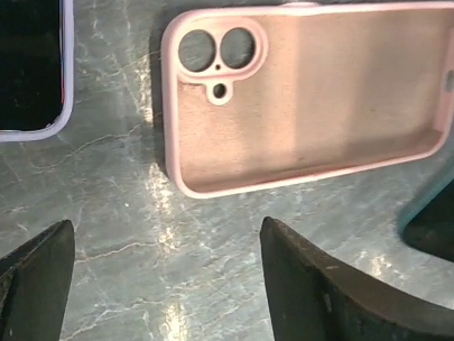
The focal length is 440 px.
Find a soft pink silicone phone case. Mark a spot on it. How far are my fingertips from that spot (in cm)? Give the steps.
Where the fingertips would meet: at (167, 232), depth ~ 14.9 cm
Soft pink silicone phone case: at (349, 88), depth ~ 20.8 cm
Forward = object depth - fingertip depth = 20.8 - 14.9 = 5.9 cm
Right of the fingertips ~ 8.6 cm
Down from the fingertips ~ -6.1 cm
Total distance = sqrt(forward**2 + right**2 + down**2) = sqrt(5.9**2 + 8.6**2 + (-6.1)**2) = 12.1 cm
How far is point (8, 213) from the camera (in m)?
0.173
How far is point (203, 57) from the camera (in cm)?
17.8
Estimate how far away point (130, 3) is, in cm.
16.2
